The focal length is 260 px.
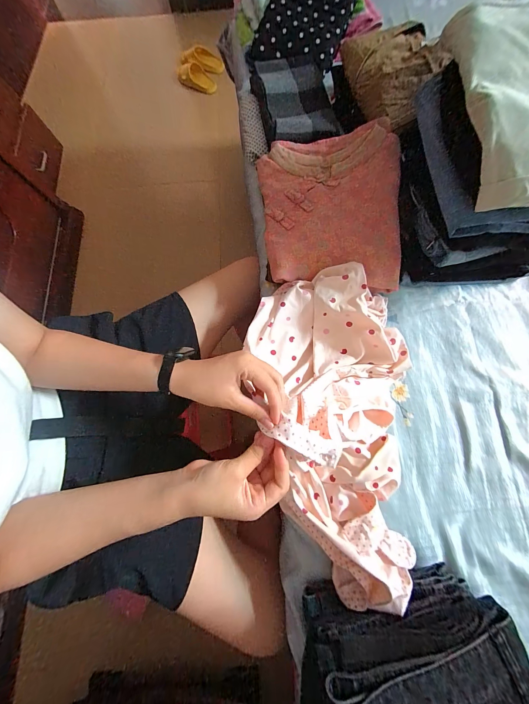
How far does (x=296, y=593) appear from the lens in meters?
0.427

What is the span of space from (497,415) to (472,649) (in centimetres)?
30.0

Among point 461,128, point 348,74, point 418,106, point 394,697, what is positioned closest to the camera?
point 394,697

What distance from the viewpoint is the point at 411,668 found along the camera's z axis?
12.03 inches

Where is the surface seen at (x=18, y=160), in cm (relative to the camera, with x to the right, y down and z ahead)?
(-92.9, -73.7, 91.6)

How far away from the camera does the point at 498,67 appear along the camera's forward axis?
280 mm

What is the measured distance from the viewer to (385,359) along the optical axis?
0.405 m

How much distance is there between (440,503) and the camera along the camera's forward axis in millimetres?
425

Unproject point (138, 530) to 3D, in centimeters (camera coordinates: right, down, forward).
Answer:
(-12.4, 17.1, 27.8)

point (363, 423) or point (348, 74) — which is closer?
point (363, 423)

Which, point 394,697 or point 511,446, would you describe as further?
point 511,446

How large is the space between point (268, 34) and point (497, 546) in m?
1.073

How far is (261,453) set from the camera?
0.290 meters

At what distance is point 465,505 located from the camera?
0.425 meters

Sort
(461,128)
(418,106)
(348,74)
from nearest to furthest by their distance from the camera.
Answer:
1. (461,128)
2. (418,106)
3. (348,74)

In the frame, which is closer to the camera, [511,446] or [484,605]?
[484,605]

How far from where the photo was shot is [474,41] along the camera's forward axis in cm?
28.2

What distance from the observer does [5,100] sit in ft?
2.843

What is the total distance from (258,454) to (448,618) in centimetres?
30.8

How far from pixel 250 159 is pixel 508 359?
636mm

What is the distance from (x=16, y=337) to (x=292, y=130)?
1.872 ft

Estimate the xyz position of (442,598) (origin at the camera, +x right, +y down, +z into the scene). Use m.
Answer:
(0.233, 0.314, 0.377)

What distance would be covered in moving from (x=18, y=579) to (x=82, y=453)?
4.45 inches
